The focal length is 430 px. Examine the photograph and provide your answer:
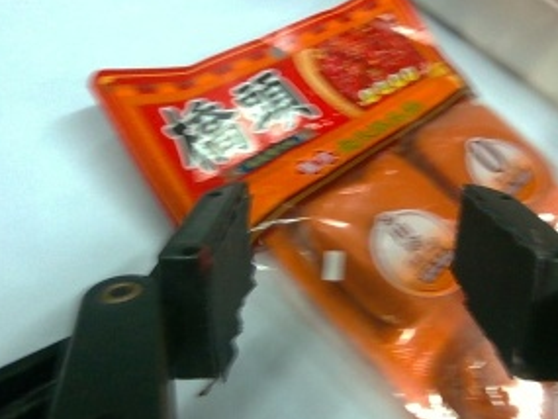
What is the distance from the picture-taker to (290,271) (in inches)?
6.15

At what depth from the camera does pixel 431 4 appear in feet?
0.87

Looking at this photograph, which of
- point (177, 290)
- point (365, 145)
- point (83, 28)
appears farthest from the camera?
point (83, 28)

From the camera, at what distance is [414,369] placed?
139mm

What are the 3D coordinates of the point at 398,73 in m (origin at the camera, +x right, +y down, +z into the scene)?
(0.063, -0.072, 0.219)

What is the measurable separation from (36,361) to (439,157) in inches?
6.22

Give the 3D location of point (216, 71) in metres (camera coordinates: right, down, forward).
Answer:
(-0.028, -0.062, 0.192)

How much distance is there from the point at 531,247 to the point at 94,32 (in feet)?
0.69

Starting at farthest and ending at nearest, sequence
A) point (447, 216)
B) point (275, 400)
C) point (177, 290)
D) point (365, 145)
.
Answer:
point (365, 145) > point (447, 216) > point (275, 400) > point (177, 290)

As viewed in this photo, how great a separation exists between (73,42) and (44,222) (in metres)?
0.10

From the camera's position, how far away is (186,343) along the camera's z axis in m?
0.08

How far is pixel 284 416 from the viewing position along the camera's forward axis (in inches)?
5.28

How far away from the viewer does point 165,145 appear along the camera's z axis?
16.4 cm

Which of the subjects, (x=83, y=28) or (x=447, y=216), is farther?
(x=83, y=28)

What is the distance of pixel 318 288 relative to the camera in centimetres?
15.2

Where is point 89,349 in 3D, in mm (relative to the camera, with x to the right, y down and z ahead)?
(-25, 18, 58)

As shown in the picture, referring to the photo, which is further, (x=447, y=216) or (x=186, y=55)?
(x=186, y=55)

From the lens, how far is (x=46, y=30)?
0.664 ft

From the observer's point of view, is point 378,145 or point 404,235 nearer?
point 404,235

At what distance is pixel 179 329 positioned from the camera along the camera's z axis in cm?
7.7

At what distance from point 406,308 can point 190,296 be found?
0.09 meters

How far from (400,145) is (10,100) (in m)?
0.16
